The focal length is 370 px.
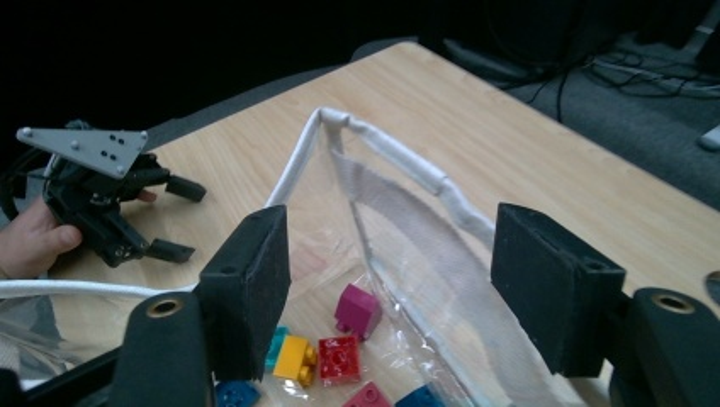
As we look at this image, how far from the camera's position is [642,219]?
38.1cm

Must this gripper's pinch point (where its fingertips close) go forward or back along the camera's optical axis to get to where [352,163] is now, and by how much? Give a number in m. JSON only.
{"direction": "forward", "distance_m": 0.101}

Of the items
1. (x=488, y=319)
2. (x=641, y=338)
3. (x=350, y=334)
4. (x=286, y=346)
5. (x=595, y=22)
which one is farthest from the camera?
(x=595, y=22)

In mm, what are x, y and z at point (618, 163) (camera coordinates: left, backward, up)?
(-307, -433, 47)

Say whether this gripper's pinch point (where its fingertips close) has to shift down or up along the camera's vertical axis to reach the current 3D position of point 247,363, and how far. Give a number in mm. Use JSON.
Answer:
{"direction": "down", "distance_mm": 24}

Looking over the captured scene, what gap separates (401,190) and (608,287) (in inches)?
5.95

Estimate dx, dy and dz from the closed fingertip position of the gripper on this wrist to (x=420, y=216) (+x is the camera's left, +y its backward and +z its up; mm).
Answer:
(-27, -102, -1)

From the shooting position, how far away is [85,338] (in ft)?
1.10

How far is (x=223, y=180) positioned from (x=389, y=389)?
1.004ft

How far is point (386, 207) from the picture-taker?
0.733 ft

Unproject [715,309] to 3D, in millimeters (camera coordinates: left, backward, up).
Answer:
(-310, -319, -92)

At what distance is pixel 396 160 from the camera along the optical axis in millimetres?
177

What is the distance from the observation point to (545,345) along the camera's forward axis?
7.8 centimetres

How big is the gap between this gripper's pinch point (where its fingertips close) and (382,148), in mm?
76

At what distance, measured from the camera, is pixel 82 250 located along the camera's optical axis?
1.305 feet

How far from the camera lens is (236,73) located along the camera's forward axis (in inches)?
44.02

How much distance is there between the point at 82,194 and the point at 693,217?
1.957 ft

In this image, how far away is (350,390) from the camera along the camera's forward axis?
29.4 cm

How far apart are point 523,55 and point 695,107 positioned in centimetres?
69.3

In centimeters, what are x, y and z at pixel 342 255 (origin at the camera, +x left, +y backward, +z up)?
(1.7, -37.6, -5.2)

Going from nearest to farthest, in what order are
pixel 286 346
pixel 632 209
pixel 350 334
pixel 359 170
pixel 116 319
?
pixel 359 170 < pixel 286 346 < pixel 350 334 < pixel 116 319 < pixel 632 209

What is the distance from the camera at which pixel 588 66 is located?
1.67m

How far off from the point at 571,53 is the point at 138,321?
1802mm

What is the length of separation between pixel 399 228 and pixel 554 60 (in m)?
1.61

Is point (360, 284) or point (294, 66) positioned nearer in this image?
point (360, 284)

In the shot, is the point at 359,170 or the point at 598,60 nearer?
the point at 359,170

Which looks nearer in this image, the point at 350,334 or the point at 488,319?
the point at 488,319
